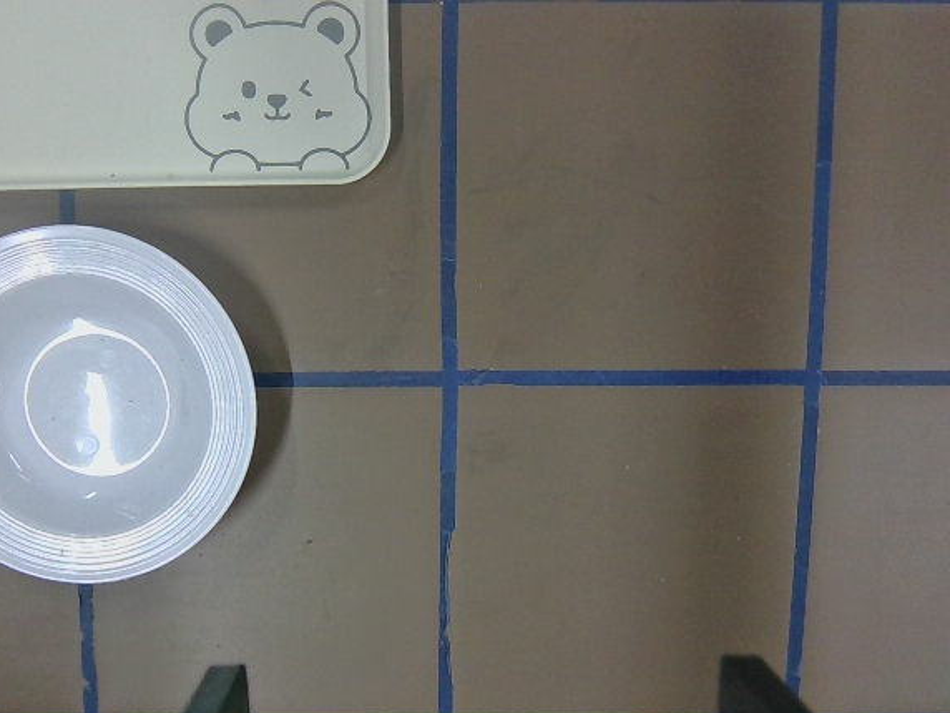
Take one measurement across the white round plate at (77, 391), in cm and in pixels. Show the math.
True size ≈ 22.1 cm
Edges: (76, 226), (76, 582)
Apparent size = 582 - 226 = 356 px
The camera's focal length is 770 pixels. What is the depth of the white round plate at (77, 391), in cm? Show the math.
Distance = focal length * true size / apparent size = 770 * 22.1 / 356 = 47.8 cm
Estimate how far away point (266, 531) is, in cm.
51.1
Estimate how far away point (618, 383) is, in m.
0.500
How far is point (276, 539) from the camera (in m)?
0.512
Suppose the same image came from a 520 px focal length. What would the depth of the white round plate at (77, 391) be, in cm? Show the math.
Distance = focal length * true size / apparent size = 520 * 22.1 / 356 = 32.3 cm
